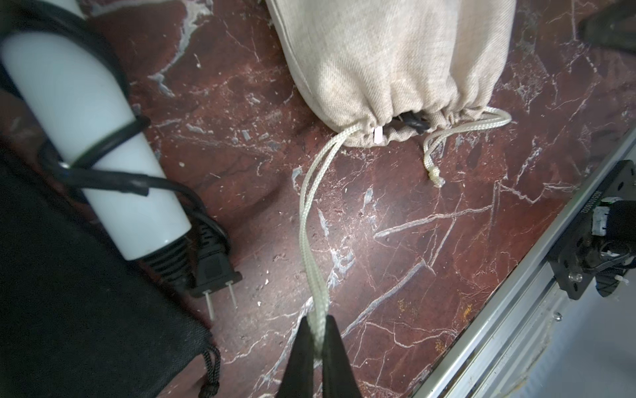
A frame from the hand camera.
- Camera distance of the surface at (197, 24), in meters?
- Roughly 0.143 m
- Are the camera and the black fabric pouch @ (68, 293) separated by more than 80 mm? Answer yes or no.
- Yes
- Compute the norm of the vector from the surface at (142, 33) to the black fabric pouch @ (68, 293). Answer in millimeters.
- Roughly 146 mm
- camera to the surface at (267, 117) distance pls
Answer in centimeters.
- Roughly 15.9 cm
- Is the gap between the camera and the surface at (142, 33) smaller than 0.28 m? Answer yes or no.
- Yes
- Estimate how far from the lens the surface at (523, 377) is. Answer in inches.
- Roughly 10.0 in
